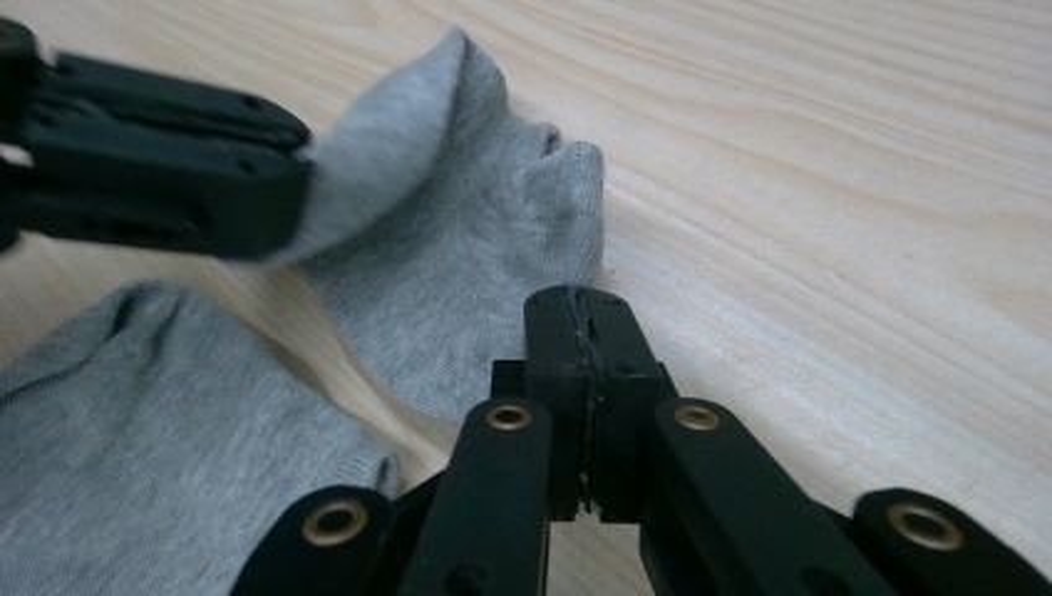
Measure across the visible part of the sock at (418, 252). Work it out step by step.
Physical size ≈ 7.2 cm
Edge pixels: (346, 337), (530, 125)
Size in the image = √((530 - 346)² + (337 - 125)²) = 281 px
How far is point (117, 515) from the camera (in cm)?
12.1
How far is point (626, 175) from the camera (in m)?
0.15
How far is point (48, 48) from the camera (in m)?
0.23
